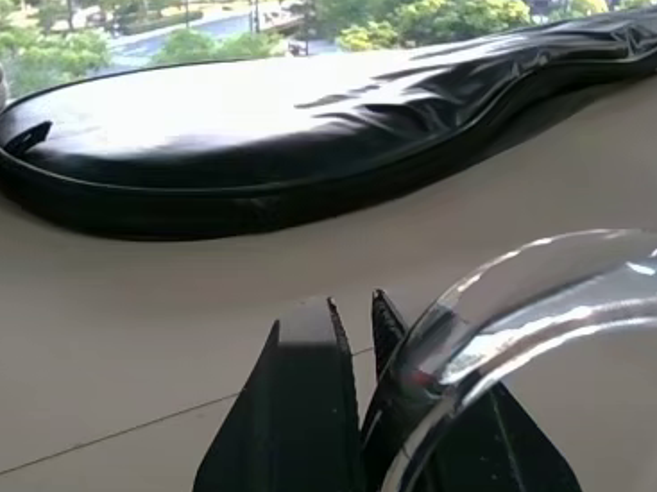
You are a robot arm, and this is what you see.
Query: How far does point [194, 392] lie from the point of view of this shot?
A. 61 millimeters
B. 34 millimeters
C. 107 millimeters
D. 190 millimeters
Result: D.
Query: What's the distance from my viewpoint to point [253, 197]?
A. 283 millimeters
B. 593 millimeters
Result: A.
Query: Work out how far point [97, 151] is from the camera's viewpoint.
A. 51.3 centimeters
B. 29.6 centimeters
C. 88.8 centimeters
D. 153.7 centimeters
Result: B.
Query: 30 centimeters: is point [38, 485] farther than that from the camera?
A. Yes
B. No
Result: B.
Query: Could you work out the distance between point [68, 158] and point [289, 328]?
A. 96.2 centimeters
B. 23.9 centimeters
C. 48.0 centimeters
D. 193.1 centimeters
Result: B.
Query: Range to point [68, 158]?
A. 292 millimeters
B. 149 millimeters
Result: A.
